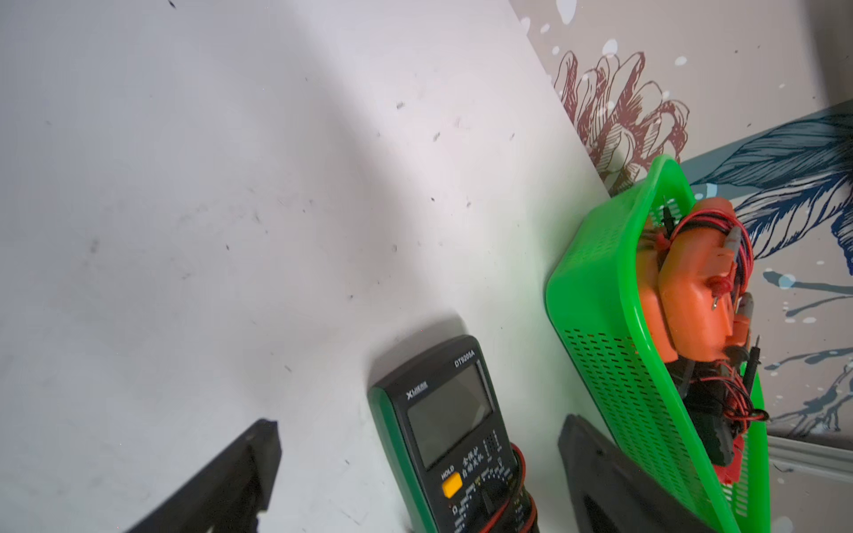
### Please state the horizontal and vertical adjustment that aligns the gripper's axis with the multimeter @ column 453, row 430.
Right: 20 millimeters and down: 88 millimeters.

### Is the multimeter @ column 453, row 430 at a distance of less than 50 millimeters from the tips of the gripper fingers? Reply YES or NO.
NO.

